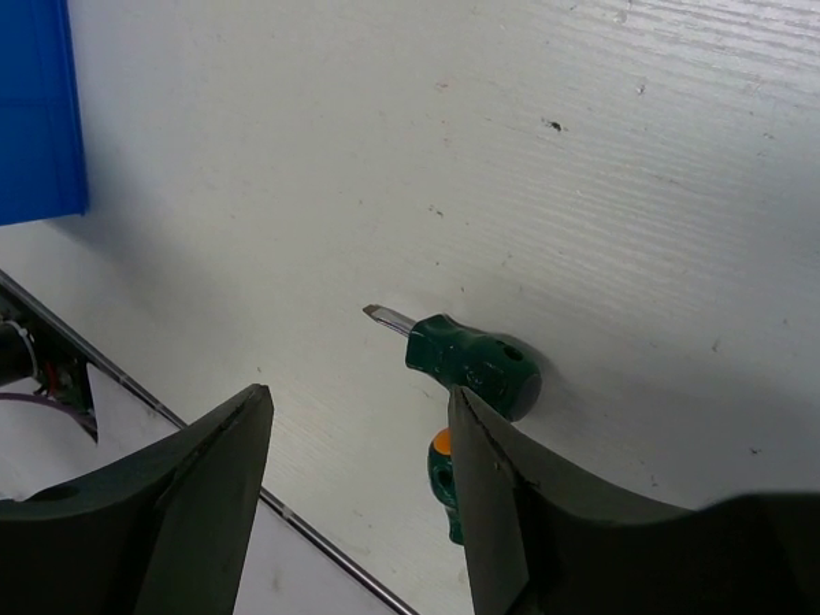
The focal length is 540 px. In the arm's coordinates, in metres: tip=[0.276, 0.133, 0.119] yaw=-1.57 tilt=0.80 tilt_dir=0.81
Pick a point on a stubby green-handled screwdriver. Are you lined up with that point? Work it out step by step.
Stubby green-handled screwdriver: pixel (493, 363)
Going straight down, the gripper lands at: (519, 304)
Offset right in the image ~ 0.002 m
Offset up in the image ~ -0.018 m
Image right, in the arm's axes = (cos(yaw), sin(yaw)) = (cos(-1.57), sin(-1.57)) = (0.001, -1.000)
Image up, in the arm's axes = (-sin(yaw), cos(yaw)) = (1.000, 0.001)
Move = offset right * image right + offset up * image up = 0.002 * (0.001, -1.000) + (-0.018) * (1.000, 0.001) = (-0.018, -0.002) m
Goal = tip + move = (0.276, 0.133) + (-0.018, -0.002) = (0.258, 0.131) m
Length of the move = sqrt((-0.018)**2 + (-0.002)**2) = 0.018 m
Lined up (within 0.02 m)? 0.018 < 0.02, so yes
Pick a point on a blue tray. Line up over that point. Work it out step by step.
Blue tray: pixel (15, 170)
Going straight down, the gripper lands at: (519, 304)
Offset right in the image ~ -0.360 m
Offset up in the image ~ 0.043 m
Image right, in the arm's axes = (cos(yaw), sin(yaw)) = (cos(-1.57), sin(-1.57)) = (0.001, -1.000)
Image up, in the arm's axes = (-sin(yaw), cos(yaw)) = (1.000, 0.001)
Move = offset right * image right + offset up * image up = -0.360 * (0.001, -1.000) + 0.043 * (1.000, 0.001) = (0.043, 0.360) m
Goal = tip + move = (0.276, 0.133) + (0.043, 0.360) = (0.319, 0.493) m
Length of the move = sqrt(0.043**2 + 0.360**2) = 0.363 m
Already lined up (within 0.02 m)? 0.363 >= 0.02, so no
